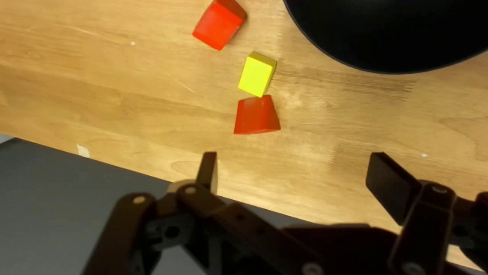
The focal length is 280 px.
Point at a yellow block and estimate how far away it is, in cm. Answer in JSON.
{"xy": [256, 76], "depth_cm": 28.5}
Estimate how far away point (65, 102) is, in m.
0.431
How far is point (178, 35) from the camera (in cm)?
31.1
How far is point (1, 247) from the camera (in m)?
0.687
